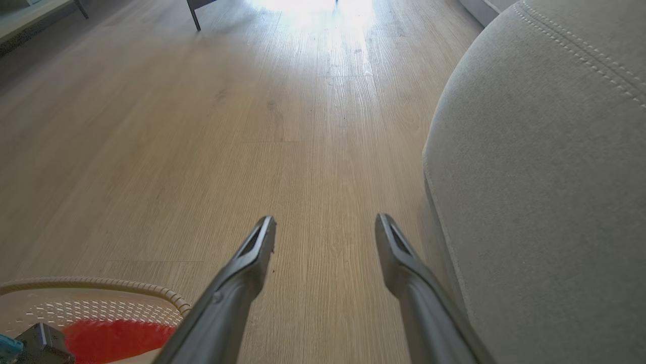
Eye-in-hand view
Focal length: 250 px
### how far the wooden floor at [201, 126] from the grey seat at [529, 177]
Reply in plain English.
Straight line: 26.9 in.

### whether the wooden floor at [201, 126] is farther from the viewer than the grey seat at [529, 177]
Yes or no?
yes

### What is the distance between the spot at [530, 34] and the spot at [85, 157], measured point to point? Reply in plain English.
34.6 in

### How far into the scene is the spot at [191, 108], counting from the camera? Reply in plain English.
About 28.0 in.

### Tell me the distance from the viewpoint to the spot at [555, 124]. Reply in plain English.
Close to 6.6 in.

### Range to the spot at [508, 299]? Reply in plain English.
Roughly 7.8 in.

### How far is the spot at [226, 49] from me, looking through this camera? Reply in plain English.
Roughly 36.7 in.

